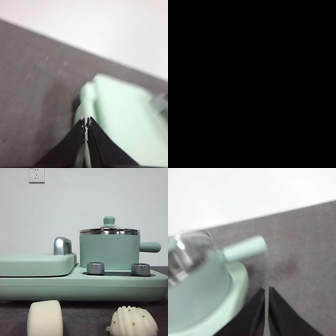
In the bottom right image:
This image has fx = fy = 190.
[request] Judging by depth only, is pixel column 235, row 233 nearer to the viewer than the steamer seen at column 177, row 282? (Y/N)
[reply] N
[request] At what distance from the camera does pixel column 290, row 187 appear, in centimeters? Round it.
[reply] Roughly 67 centimeters from the viewpoint.
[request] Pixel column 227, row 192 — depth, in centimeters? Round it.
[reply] Somewhere near 72 centimeters.
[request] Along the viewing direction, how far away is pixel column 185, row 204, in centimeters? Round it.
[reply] Pixel column 185, row 204 sits about 79 centimeters away.
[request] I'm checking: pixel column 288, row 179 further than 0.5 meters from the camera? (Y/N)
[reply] Y
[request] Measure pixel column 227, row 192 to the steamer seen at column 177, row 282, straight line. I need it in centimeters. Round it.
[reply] Roughly 53 centimeters in a straight line.
